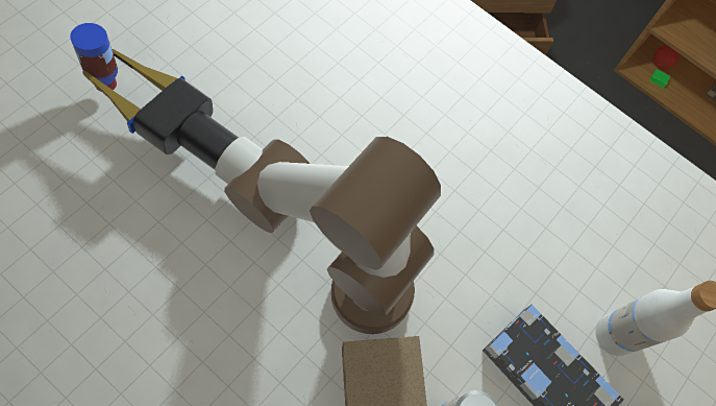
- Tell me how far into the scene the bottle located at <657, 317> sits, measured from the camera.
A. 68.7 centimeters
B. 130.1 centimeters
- A. 68.7 centimeters
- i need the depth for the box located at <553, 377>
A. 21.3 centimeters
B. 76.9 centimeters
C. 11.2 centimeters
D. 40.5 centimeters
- B. 76.9 centimeters
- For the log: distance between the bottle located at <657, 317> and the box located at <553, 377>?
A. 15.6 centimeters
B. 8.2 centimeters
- A. 15.6 centimeters
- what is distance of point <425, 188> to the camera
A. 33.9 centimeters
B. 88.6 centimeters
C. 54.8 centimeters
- C. 54.8 centimeters
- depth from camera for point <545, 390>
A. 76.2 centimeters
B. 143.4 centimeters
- A. 76.2 centimeters
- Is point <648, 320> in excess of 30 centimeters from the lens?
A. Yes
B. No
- A. Yes
